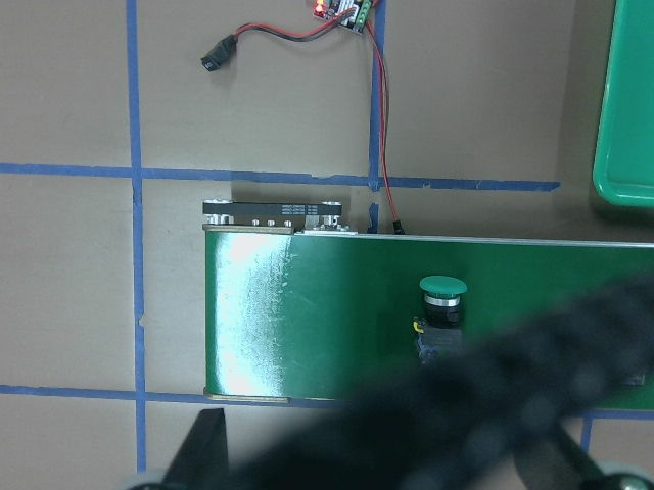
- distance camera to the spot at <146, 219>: 48 centimetres
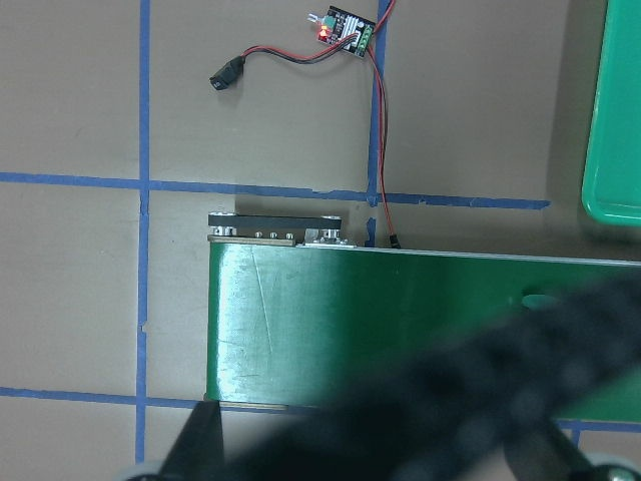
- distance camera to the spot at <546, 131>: 48 centimetres
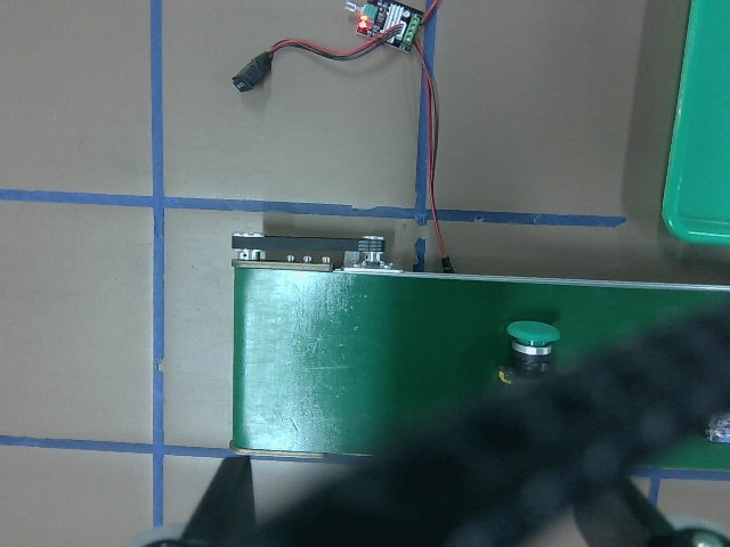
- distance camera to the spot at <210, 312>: 49 centimetres
